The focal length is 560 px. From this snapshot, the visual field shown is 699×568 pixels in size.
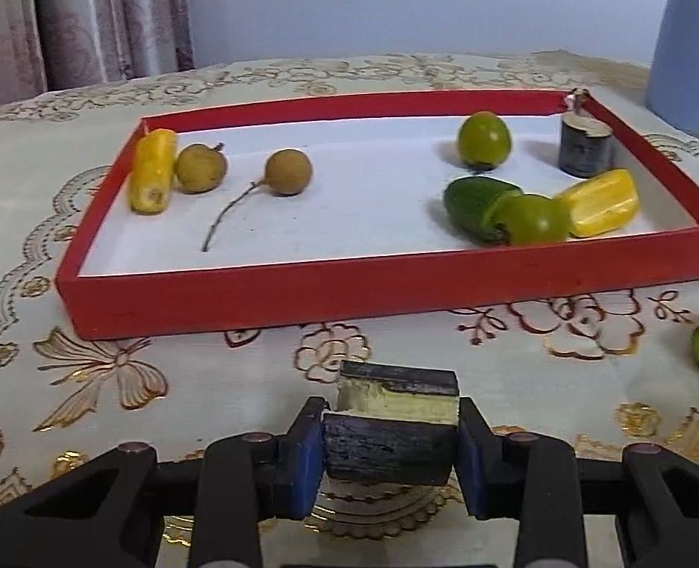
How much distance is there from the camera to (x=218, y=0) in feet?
3.760

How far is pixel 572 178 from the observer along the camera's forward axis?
33.4 centimetres

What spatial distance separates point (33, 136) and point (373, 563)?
17.77 inches

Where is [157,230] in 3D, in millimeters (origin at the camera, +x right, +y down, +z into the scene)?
(-106, -29, 295)

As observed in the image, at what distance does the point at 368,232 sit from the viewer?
287 mm

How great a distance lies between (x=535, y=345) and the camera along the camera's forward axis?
220 millimetres

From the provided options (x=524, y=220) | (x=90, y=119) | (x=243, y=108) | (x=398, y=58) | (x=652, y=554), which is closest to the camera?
(x=652, y=554)

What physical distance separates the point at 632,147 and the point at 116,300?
307mm

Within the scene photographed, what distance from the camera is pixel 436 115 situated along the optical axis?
0.374m

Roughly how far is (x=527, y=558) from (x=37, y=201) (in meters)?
0.371

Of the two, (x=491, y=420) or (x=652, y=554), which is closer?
(x=652, y=554)

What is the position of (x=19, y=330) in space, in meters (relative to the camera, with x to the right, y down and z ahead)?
(-0.160, 0.023, 0.235)

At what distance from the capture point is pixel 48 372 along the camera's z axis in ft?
0.697

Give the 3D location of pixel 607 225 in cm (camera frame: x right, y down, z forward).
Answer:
(13.7, -3.1, 27.5)

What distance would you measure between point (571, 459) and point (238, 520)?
5.7 centimetres

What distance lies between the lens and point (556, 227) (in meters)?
0.246

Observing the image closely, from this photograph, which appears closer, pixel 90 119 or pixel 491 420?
pixel 491 420

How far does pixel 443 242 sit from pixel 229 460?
205 millimetres

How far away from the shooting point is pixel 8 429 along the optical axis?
18.9cm

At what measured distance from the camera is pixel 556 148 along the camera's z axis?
0.365 m

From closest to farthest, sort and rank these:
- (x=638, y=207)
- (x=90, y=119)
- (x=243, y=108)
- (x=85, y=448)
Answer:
1. (x=85, y=448)
2. (x=638, y=207)
3. (x=243, y=108)
4. (x=90, y=119)

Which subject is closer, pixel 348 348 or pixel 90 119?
pixel 348 348

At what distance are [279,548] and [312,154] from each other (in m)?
0.261
